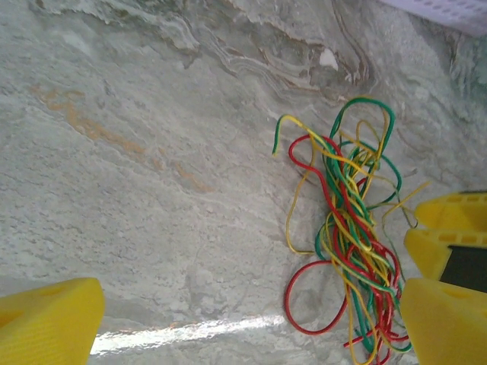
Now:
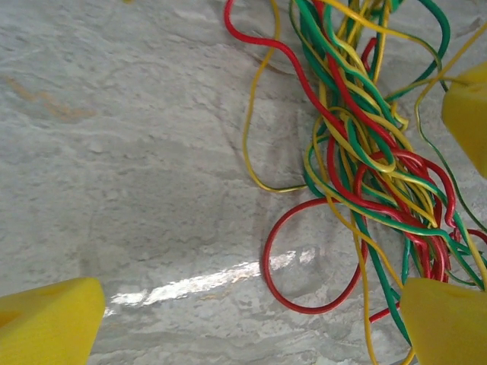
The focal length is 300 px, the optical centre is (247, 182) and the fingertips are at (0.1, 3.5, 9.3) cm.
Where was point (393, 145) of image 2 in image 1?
[369, 236]
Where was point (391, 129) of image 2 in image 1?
[368, 227]
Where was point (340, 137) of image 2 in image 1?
[341, 226]
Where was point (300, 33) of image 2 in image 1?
[326, 164]
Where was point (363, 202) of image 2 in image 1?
[351, 265]
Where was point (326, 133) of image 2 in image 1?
[332, 222]
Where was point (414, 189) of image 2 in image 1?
[377, 263]
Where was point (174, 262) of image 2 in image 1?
[236, 287]
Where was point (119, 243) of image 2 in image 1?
[209, 269]
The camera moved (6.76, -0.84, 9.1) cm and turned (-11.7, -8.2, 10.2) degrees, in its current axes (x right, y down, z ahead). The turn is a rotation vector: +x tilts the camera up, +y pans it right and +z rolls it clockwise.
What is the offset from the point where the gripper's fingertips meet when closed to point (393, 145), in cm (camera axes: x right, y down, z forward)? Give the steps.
In image 1: (369, 236)
Lens distortion: small
Corrected for the turn = (369, 236) rotated by (11.7, 8.2, -10.2) degrees = (424, 148)
Disparity in x = 424 - 393 = 31 px
Pixels from centre = 424 - 247 = 177 px
Depth = (focal length * move right - pixels from centre * move ahead) / disparity = (300 * 6.76 - 177 * 9.1) / 31 = (2028 - 1610.7) / 31 = 417.3 / 31 = 13.5 cm
Right of the camera = (x - centre x) * depth / focal length = (393 - 247) * 13.5 / 300 = 6.6 cm
Down from the camera = (y - centre y) * depth / focal length = (145 - 182) * 13.5 / 300 = -1.7 cm
From the fingertips = (right, down, depth) - fingertips = (6.6, -1.7, 13.5) - (0.1, 3.5, 9.3) = (6.5, -5.2, 4.2) cm
Would closing now pinch that exact spot? no
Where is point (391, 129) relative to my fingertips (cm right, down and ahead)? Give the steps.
In image 1: (368, 227)
Lens distortion: small
Corrected for the turn = (368, 227) rotated by (11.7, 8.2, -10.2) degrees = (422, 139)
Disparity in x = 422 - 391 = 31 px
Pixels from centre = 422 - 247 = 175 px
Depth = (focal length * move right - pixels from centre * move ahead) / disparity = (300 * 6.76 - 175 * 9.1) / 31 = (2028 - 1592.5) / 31 = 435.5 / 31 = 14.0 cm
Right of the camera = (x - centre x) * depth / focal length = (391 - 247) * 14.0 / 300 = 6.7 cm
Down from the camera = (y - centre y) * depth / focal length = (129 - 182) * 14.0 / 300 = -2.5 cm
From the fingertips = (right, down, depth) - fingertips = (6.7, -2.5, 14.0) - (0.1, 3.5, 9.3) = (6.6, -6.0, 4.7) cm
Would closing now pinch that exact spot? no
